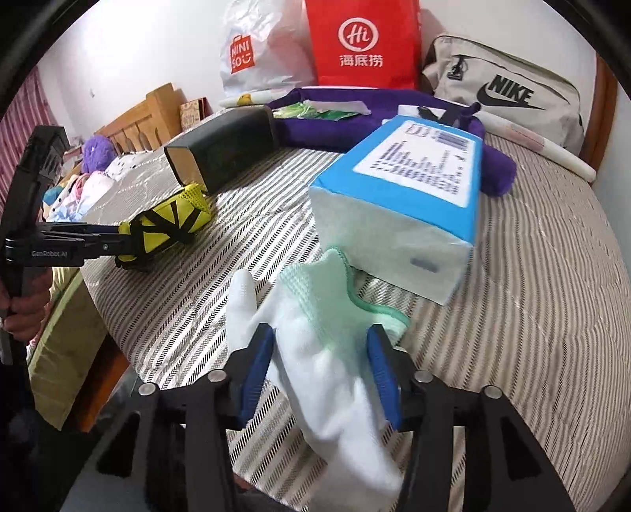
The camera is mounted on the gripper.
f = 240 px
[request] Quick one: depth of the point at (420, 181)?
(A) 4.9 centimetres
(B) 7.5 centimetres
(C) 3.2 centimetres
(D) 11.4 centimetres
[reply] (D) 11.4 centimetres
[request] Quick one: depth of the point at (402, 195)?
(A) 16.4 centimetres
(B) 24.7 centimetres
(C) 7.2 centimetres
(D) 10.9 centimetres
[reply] (D) 10.9 centimetres
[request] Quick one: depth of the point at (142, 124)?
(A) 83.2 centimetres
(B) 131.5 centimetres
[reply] (A) 83.2 centimetres
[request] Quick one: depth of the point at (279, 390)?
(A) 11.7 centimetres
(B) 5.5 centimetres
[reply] (A) 11.7 centimetres
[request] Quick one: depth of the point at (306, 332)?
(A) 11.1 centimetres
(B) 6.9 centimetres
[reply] (A) 11.1 centimetres
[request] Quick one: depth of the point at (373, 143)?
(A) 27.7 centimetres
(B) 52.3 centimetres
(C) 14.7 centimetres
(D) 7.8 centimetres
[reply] (C) 14.7 centimetres
